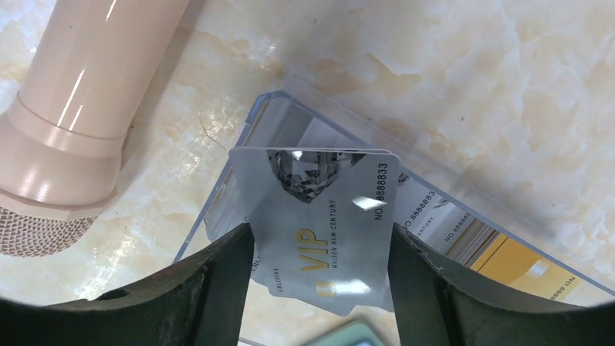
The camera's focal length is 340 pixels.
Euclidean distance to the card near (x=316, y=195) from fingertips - 3.4 cm.
